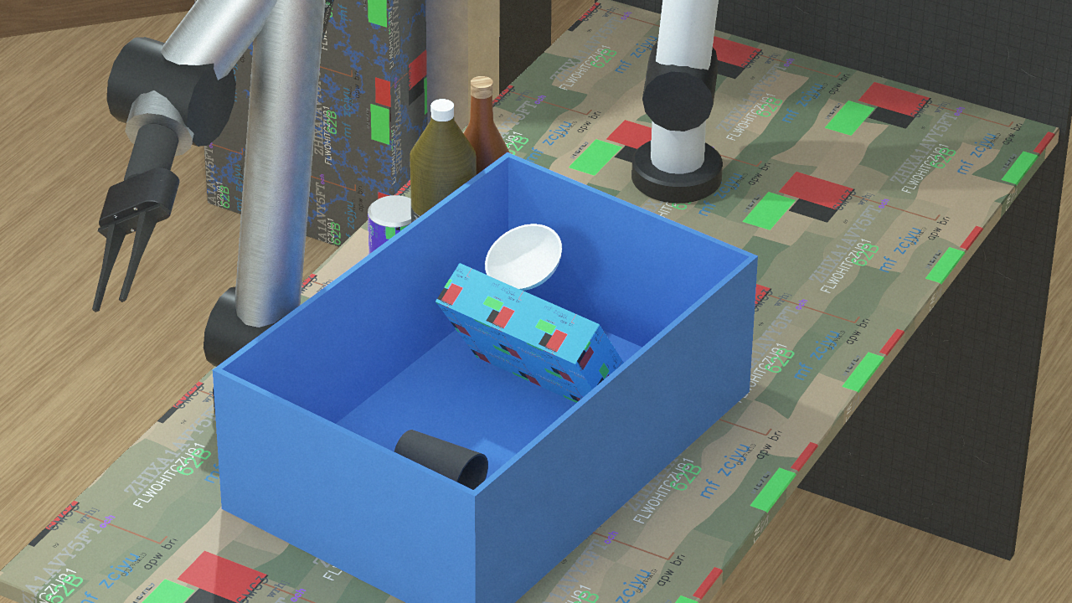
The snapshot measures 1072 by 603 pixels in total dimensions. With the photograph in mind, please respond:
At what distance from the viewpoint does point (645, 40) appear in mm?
4833

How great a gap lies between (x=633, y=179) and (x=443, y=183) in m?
0.47

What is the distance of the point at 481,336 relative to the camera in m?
4.05

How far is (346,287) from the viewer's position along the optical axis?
3947 millimetres

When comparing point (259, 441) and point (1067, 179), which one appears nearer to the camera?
point (259, 441)

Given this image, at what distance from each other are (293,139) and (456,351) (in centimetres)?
46.3

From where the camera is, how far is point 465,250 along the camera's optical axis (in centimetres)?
415.8

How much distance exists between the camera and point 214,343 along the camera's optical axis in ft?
13.07

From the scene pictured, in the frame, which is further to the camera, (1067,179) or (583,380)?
(1067,179)

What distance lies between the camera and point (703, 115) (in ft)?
14.40

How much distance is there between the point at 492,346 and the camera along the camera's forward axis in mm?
4066

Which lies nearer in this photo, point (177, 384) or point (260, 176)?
point (260, 176)

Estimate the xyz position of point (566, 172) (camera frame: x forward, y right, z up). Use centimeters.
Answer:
(453.3, 4.5, 18.7)

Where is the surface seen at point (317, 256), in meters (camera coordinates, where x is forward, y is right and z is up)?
(5.820, -0.408, 0.084)

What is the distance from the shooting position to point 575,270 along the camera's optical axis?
4.19 m

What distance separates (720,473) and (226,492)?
24.80 inches

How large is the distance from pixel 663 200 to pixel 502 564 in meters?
0.92
